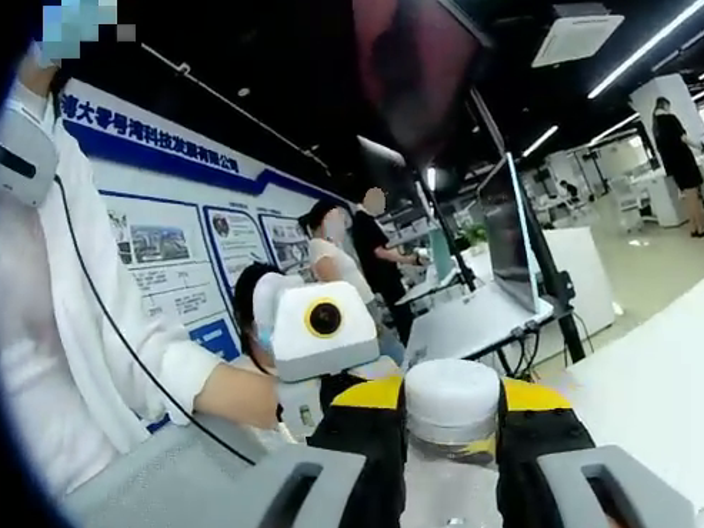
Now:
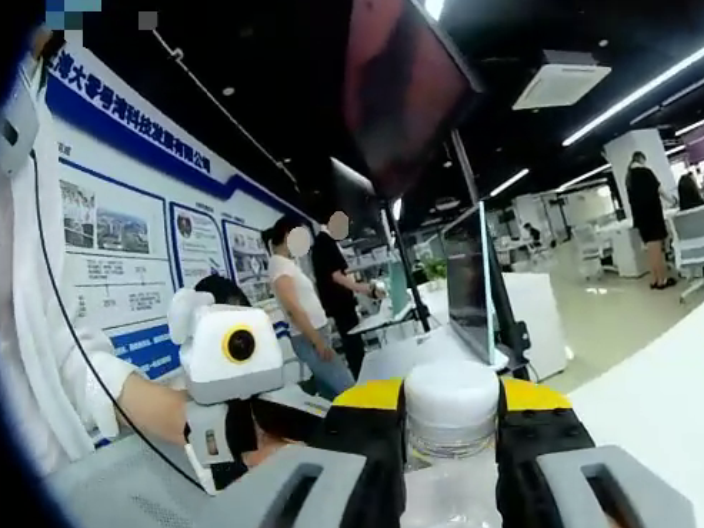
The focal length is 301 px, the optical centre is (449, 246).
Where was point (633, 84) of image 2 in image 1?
[648, 31]
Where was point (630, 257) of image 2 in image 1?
[668, 206]
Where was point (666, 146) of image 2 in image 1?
[691, 91]
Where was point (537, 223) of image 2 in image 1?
[573, 179]
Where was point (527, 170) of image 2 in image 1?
[556, 127]
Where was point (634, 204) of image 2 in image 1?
[663, 153]
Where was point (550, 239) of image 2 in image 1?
[588, 193]
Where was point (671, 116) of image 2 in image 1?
[692, 60]
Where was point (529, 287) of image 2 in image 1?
[570, 241]
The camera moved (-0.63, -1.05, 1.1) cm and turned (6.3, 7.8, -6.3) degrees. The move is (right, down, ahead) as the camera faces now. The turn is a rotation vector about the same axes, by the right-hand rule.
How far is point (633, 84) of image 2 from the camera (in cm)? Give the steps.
Same point in image 1: (648, 31)
Lens distortion: too large to triangulate
Depth by eye ≈ 324.2 cm
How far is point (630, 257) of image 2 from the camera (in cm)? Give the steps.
Same point in image 1: (668, 206)
Lens distortion: too large to triangulate
Depth by eye ≈ 358.1 cm
